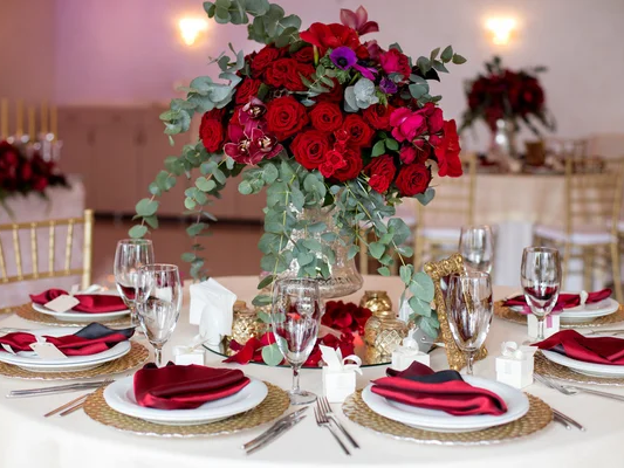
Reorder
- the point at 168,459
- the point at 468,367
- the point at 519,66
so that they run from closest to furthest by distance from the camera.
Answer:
the point at 168,459
the point at 468,367
the point at 519,66

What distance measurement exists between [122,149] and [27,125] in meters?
1.36

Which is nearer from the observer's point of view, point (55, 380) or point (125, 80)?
point (55, 380)

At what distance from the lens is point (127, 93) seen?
10.7 metres

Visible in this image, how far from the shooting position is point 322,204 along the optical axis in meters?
1.53

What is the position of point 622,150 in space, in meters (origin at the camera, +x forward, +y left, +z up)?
(8.58, -3.20, 0.86)

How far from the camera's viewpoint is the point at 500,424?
109cm

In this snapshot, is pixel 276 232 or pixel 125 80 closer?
pixel 276 232

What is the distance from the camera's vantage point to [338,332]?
1.70m

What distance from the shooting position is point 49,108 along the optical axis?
10.9 metres

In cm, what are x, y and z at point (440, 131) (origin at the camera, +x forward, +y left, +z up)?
(150, -23, 18)

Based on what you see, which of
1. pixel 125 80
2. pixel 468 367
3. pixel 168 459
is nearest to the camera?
pixel 168 459

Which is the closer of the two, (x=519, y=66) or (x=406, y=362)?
(x=406, y=362)

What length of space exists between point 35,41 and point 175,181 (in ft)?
32.9

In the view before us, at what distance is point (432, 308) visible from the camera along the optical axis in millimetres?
1517

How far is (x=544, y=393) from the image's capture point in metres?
1.32

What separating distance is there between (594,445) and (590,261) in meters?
4.83

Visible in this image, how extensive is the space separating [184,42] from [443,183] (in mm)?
6007

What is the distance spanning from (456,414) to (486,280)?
256mm

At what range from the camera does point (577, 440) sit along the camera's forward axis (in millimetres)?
1094

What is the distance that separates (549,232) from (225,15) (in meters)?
3.95

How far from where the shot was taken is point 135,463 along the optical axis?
1.05 meters

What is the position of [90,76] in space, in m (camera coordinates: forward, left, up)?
(10.98, 2.89, 2.06)
